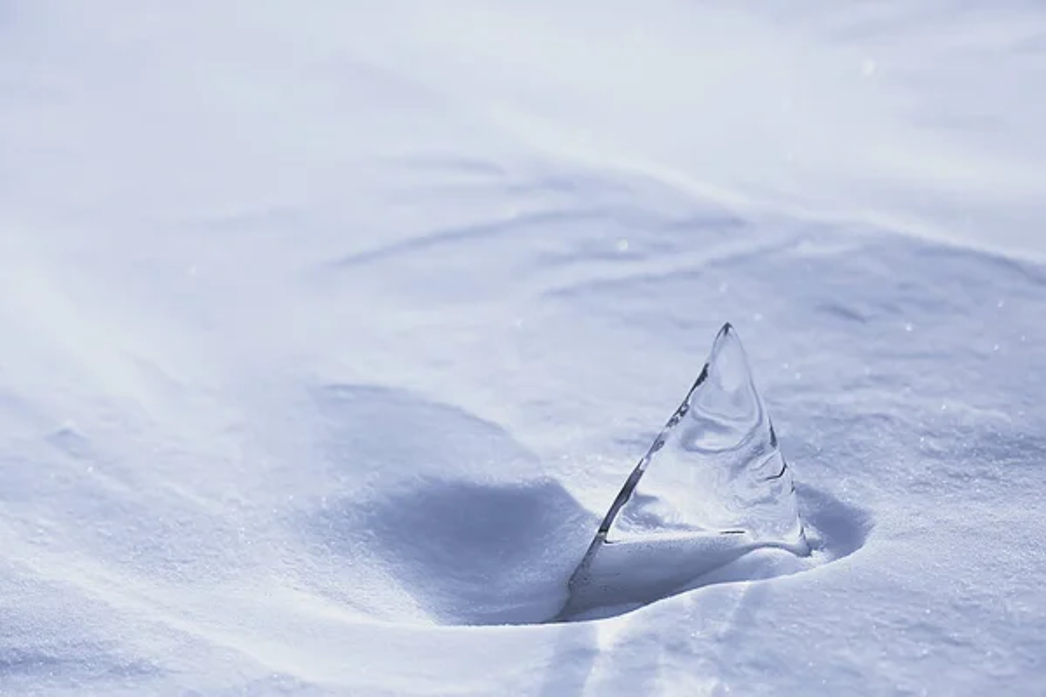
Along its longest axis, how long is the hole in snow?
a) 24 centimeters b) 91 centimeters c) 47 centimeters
a
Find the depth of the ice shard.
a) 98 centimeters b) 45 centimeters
a
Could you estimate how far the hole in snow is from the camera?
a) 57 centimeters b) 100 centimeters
b
